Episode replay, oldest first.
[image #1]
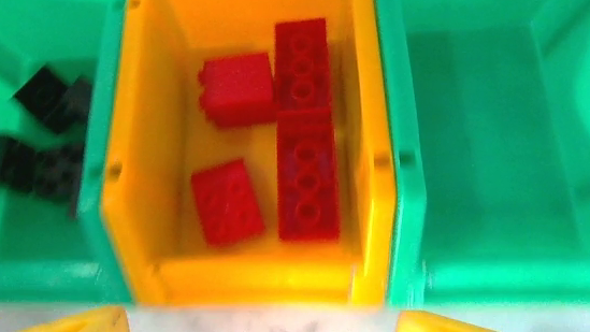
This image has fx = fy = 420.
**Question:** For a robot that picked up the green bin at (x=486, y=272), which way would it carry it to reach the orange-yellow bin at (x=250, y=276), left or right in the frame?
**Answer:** left

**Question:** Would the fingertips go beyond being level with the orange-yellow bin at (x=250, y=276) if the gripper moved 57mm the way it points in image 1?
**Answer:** no

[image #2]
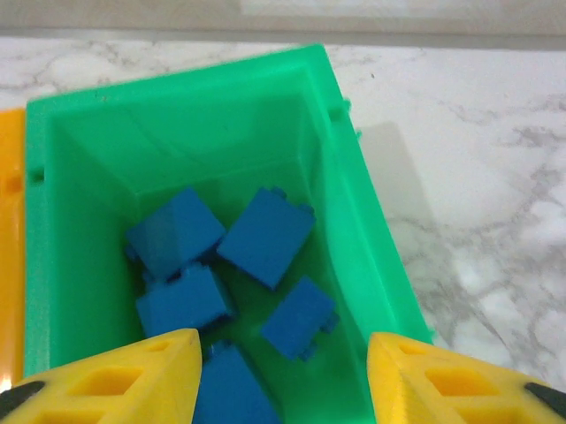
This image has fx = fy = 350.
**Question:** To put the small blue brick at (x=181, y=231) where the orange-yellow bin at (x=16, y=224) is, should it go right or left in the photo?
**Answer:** left

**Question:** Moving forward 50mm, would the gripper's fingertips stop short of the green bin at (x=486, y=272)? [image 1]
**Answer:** yes

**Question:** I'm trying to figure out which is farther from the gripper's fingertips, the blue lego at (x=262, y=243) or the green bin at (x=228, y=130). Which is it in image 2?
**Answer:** the green bin

